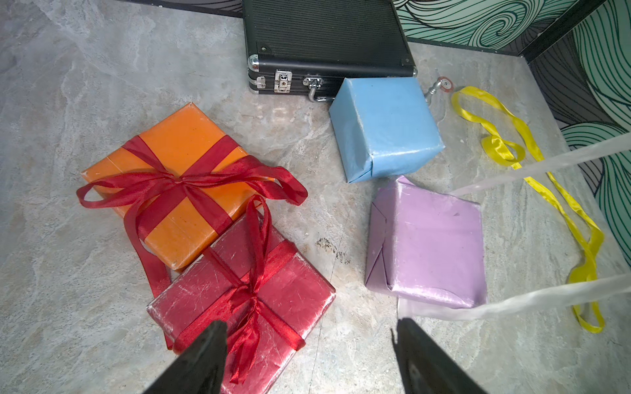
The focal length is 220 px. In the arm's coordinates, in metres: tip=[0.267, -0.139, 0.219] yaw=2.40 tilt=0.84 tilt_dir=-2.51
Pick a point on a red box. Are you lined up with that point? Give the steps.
Red box: at (293, 290)
Going straight down, the gripper lands at: (281, 304)
Gap right in the picture ≈ 0.012 m
Gap up in the picture ≈ 0.014 m
Picture right, in the arm's axes = (cos(yaw), sin(yaw)) = (cos(2.40), sin(2.40)) = (-0.737, 0.675)
Picture up, in the arm's axes = (-sin(yaw), cos(yaw)) = (-0.675, -0.737)
Move = gap right × picture right + gap up × picture up = 0.012 × (-0.737, 0.675) + 0.014 × (-0.675, -0.737) = (-0.018, -0.002) m
Goal = tip + move = (0.267, -0.139) + (-0.018, -0.002) = (0.249, -0.141) m
Distance to move = √((-0.018)² + (-0.002)²) = 0.018 m
Lined up (within 0.02 m)? 0.018 < 0.02, so yes
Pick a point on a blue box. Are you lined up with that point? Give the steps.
Blue box: at (385, 129)
Going straight down, the gripper lands at: (281, 304)
Gap right in the picture ≈ 0.138 m
Gap up in the picture ≈ 0.216 m
Picture right, in the arm's axes = (cos(yaw), sin(yaw)) = (cos(2.40), sin(2.40)) = (-0.737, 0.675)
Picture up, in the arm's axes = (-sin(yaw), cos(yaw)) = (-0.675, -0.737)
Move = gap right × picture right + gap up × picture up = 0.138 × (-0.737, 0.675) + 0.216 × (-0.675, -0.737) = (-0.248, -0.066) m
Goal = tip + move = (0.267, -0.139) + (-0.248, -0.066) = (0.019, -0.205) m
Distance to move = √((-0.248)² + (-0.066)²) = 0.257 m
Lined up (within 0.02 m)? 0.257 ≥ 0.02, so no
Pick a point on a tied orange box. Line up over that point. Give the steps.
Tied orange box: at (181, 136)
Going straight down, the gripper lands at: (281, 304)
Gap right in the picture ≈ -0.121 m
Gap up in the picture ≈ 0.166 m
Picture right, in the arm's axes = (cos(yaw), sin(yaw)) = (cos(2.40), sin(2.40)) = (-0.737, 0.675)
Picture up, in the arm's axes = (-sin(yaw), cos(yaw)) = (-0.675, -0.737)
Move = gap right × picture right + gap up × picture up = -0.121 × (-0.737, 0.675) + 0.166 × (-0.675, -0.737) = (-0.023, -0.204) m
Goal = tip + move = (0.267, -0.139) + (-0.023, -0.204) = (0.244, -0.343) m
Distance to move = √((-0.023)² + (-0.204)²) = 0.205 m
Already lined up (within 0.02 m)? 0.205 ≥ 0.02, so no
